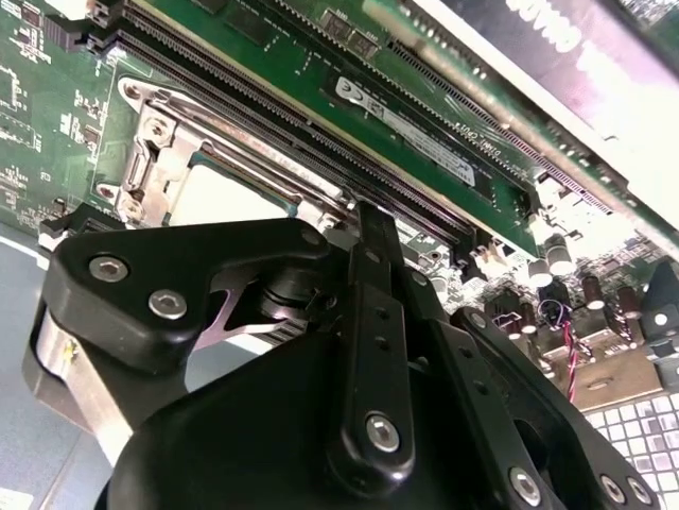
Could you estimate how far point [156, 321] is from the camera?
7 cm
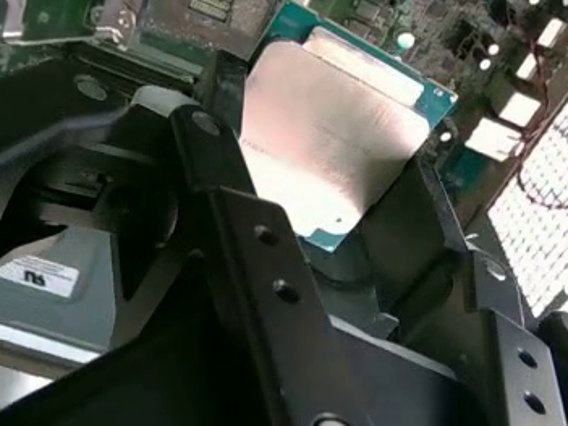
Could you estimate how far point [316, 332] is from the camera?
8 cm
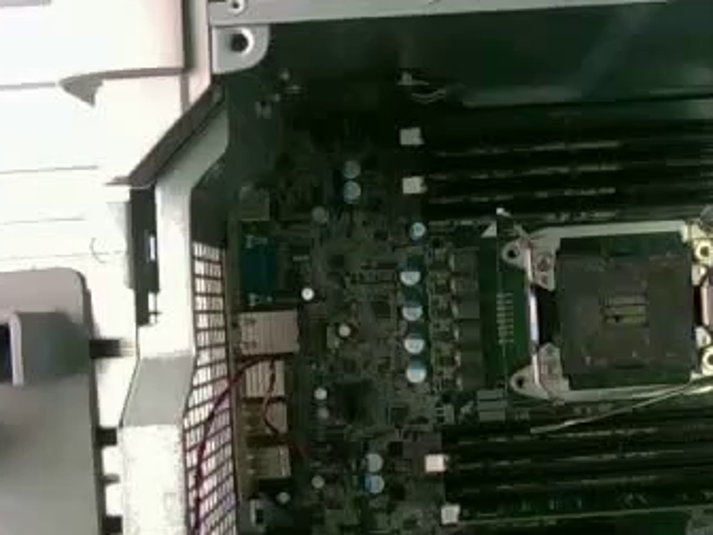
Could you estimate how far point [374, 302] is from the camera?
36 cm
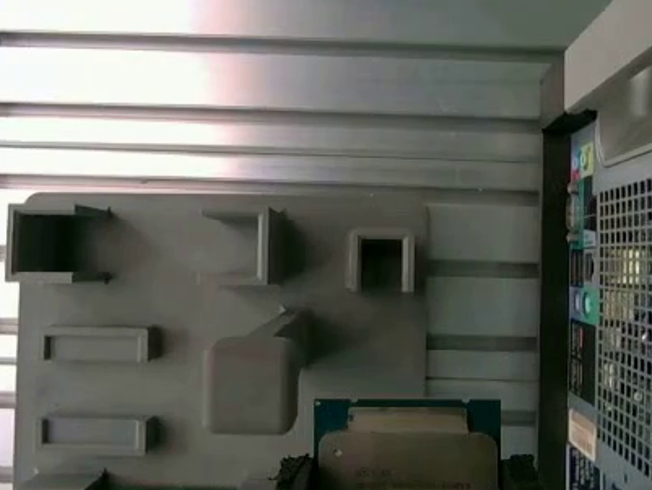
Could you estimate how far point [85, 217] is from the camera?
36 cm
